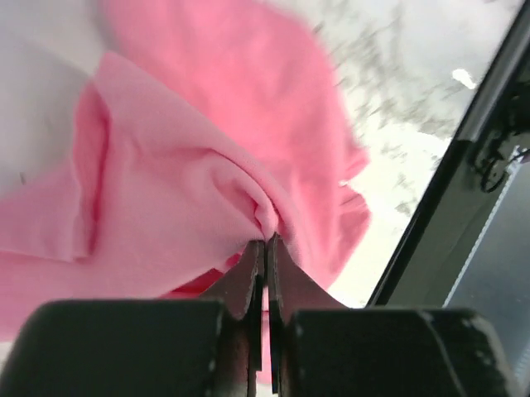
In this image, is the pink cloth at (162,192) less than 53 millimetres from the tips of the fingers? Write 1 for yes and 0 for no.
0

